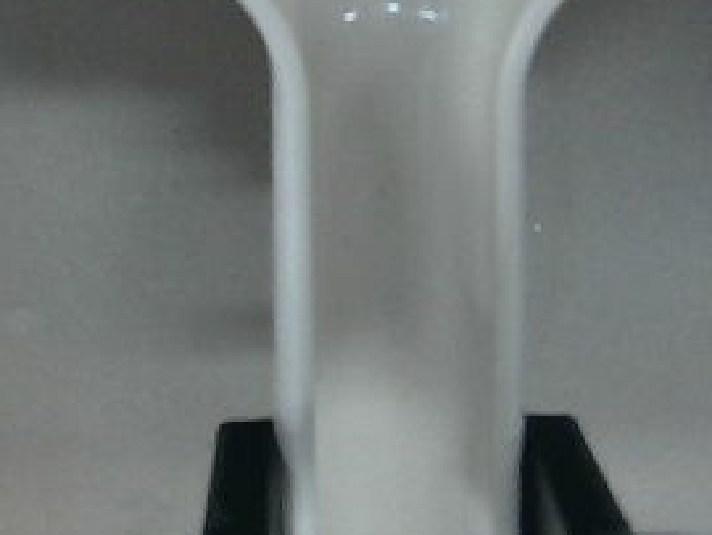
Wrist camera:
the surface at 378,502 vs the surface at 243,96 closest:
surface at 378,502
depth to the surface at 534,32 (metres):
0.149
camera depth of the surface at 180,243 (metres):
0.239
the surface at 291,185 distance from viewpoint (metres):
0.153
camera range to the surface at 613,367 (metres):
0.254
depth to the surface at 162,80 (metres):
0.229
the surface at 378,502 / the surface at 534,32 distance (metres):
0.064
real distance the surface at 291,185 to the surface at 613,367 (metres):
0.122
